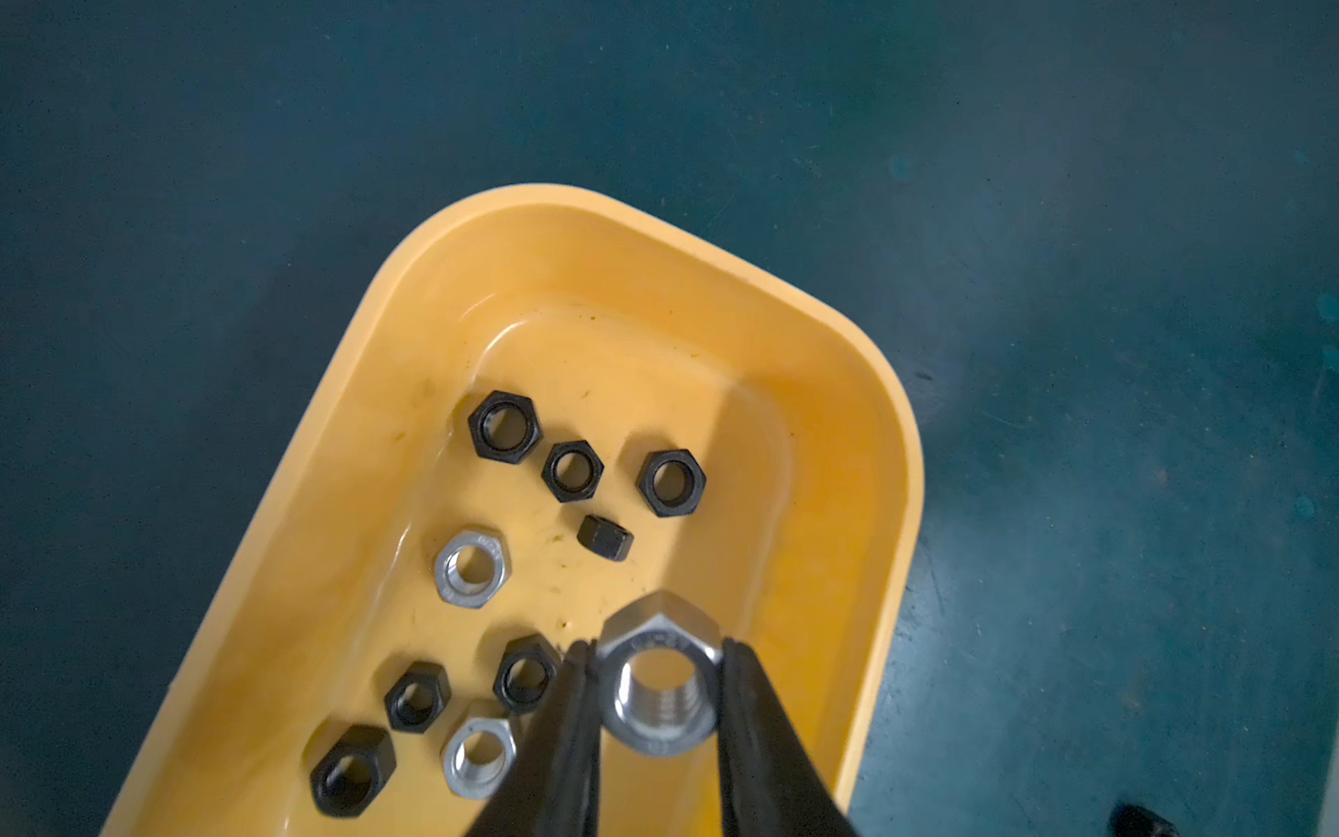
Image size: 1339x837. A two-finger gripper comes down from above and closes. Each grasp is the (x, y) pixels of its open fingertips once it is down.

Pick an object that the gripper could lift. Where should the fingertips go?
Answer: [[574, 593], [633, 476]]

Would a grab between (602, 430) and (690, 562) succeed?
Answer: No

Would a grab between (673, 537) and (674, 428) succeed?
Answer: Yes

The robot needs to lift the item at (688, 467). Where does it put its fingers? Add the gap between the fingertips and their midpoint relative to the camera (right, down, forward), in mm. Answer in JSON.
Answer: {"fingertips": [[668, 416], [673, 547]], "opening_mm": 48, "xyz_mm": [4, 29, 188]}

